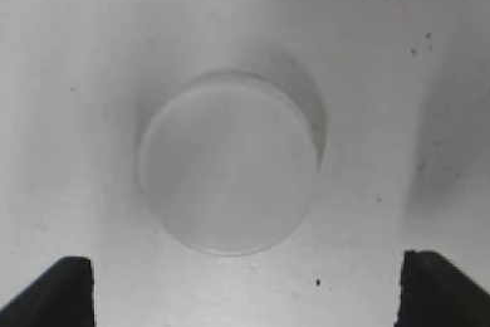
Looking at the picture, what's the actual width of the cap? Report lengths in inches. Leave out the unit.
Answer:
1.6
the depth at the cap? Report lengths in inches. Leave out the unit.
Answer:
5.5
